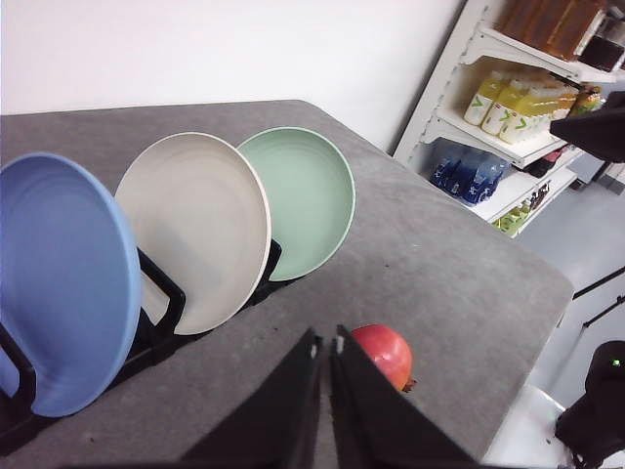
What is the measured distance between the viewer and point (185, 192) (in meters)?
0.479

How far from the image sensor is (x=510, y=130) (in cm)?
158.3

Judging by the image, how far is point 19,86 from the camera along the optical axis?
2.168 feet

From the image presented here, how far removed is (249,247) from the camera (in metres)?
0.444

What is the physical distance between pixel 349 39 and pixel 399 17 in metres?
0.219

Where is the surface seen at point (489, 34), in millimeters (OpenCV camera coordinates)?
(535, -647, 1451)

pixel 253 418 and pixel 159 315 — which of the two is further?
pixel 159 315

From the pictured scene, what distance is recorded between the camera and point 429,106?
5.429 ft

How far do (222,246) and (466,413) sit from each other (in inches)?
13.59

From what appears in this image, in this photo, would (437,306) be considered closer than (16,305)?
No

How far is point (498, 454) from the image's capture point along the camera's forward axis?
49.6 centimetres

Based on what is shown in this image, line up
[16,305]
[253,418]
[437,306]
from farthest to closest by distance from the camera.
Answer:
[437,306], [16,305], [253,418]

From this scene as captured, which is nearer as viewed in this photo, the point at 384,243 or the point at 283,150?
the point at 283,150

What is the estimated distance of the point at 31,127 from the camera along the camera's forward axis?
66.4cm

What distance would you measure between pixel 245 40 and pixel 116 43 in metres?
0.279

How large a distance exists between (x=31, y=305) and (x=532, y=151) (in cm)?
162.7

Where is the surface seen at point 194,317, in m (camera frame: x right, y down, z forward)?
(-0.132, 0.084, 0.449)

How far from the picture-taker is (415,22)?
136.8 cm

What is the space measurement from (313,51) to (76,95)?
0.579 meters

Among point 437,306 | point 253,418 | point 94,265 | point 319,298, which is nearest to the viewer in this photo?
point 253,418

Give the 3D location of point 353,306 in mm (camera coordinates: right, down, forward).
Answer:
(38, 100, 608)

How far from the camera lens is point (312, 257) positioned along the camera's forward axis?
0.552m

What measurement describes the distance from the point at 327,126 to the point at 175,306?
762 millimetres
